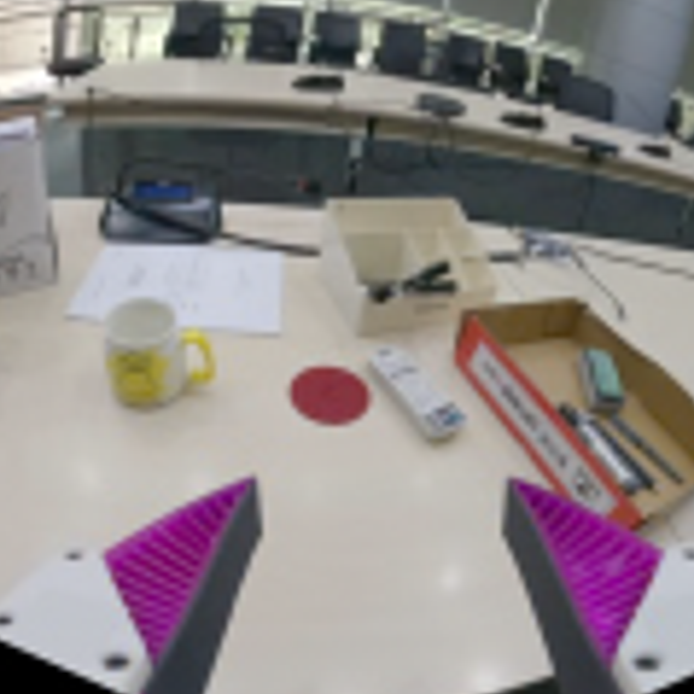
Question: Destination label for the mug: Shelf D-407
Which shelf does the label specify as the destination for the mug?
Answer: The label specifies Shelf D-407.

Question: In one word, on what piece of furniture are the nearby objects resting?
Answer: Table

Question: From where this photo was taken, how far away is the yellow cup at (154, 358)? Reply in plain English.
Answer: Depth: 482 millimeters.

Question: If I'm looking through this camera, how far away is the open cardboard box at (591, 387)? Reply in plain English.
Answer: Close to 613 millimeters.

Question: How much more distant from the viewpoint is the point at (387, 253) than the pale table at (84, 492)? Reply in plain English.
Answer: Depth difference is 332 millimeters.

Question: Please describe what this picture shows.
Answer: The picture shows a gripper facing a pale surface with a mug, a red disc, a remote-like device, paper and open containers, with rows of dark chairs in the background.

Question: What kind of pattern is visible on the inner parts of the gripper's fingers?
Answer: The gripper's fingers show a pattern of ridged purple stripes.

